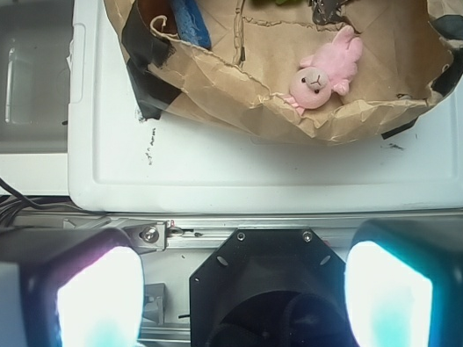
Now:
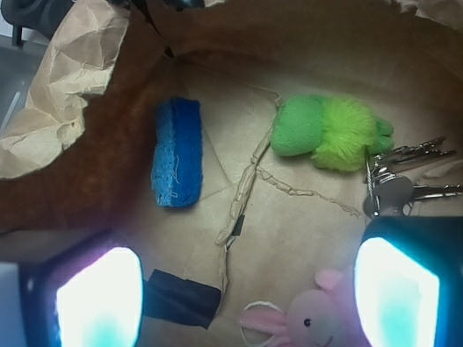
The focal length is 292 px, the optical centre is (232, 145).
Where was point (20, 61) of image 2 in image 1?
[11, 17]
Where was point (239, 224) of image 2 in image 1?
[243, 52]
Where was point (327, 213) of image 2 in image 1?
[293, 30]
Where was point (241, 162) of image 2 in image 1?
[230, 14]
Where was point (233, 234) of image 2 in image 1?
[241, 59]
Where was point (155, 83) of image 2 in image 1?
out of view
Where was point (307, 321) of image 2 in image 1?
[303, 79]
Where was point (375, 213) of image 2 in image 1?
[321, 19]
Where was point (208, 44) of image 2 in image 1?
out of view
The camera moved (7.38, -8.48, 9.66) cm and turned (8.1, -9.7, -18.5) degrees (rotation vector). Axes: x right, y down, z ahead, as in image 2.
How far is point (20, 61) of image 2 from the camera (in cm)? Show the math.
In image 1: (11, 17)
Lens distortion: too large to triangulate
Depth by eye ≈ 29.4 cm
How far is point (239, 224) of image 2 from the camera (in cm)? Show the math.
In image 1: (243, 52)
Lens distortion: small
Without the rotation = (243, 52) rotated by (-8.1, 9.7, 18.5) degrees = (314, 109)
Parallax in y = 109 - 224 = -115 px
Pixels from centre = 109 - 145 = -36 px
Depth = (focal length · move down - pixels from centre · move ahead) / parallax = (292 · (-8.48) - (-36) · 9.66) / (-115) = (-2476.16 - (-347.76)) / (-115) = -2128.4 / (-115) = 18.5 cm
